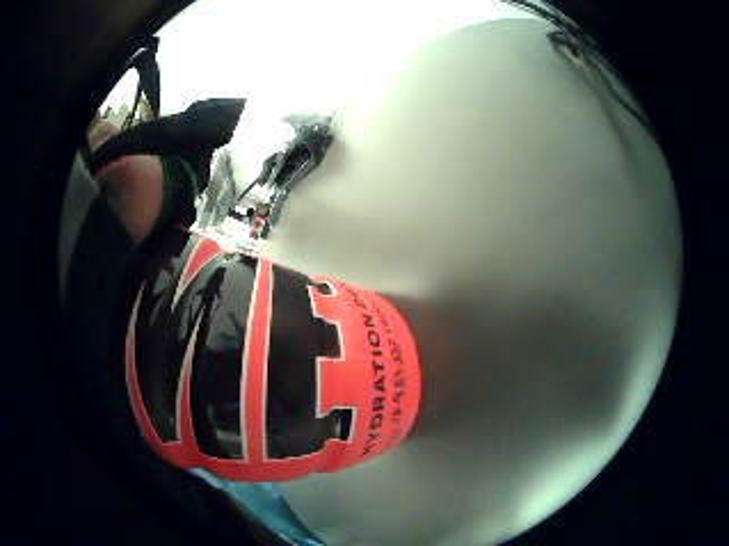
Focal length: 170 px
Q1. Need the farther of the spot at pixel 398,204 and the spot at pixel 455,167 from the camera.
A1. spot at pixel 398,204

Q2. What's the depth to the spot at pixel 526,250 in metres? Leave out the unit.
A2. 0.059

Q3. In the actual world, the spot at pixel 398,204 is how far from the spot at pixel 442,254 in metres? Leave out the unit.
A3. 0.052

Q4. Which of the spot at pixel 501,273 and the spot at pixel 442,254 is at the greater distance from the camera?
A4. spot at pixel 442,254

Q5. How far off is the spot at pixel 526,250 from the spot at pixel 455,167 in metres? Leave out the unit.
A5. 0.066

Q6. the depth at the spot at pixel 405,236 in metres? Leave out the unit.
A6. 0.116

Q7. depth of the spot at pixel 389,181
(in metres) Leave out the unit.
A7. 0.128

